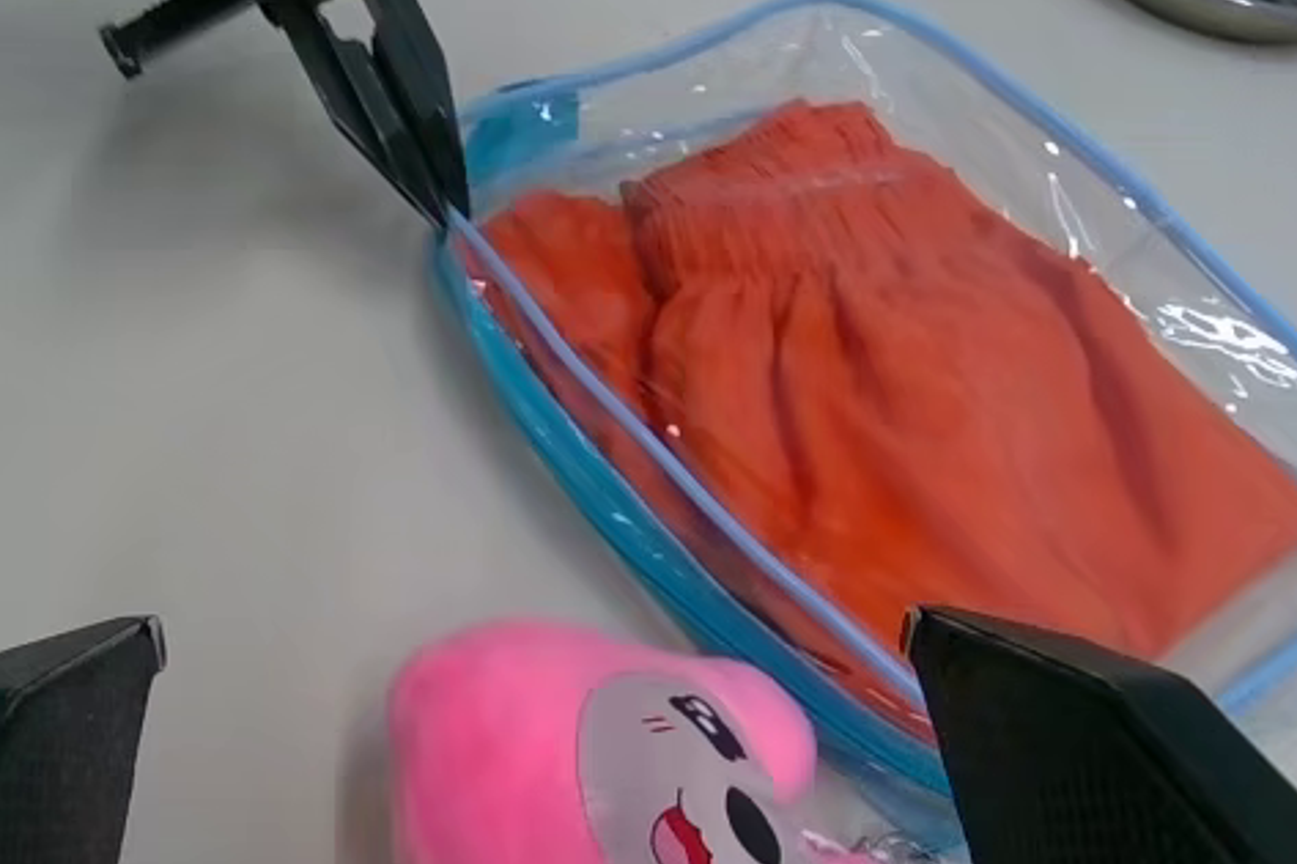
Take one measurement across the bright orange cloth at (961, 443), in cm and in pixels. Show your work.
Real size ≈ 18.8 cm
Edges: (689, 159), (1161, 652)
Size in the image = sqrt((1161 - 689)^2 + (652 - 159)^2) = 683 px
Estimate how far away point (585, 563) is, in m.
0.27
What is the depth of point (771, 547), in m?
0.24
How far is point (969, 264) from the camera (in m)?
0.31
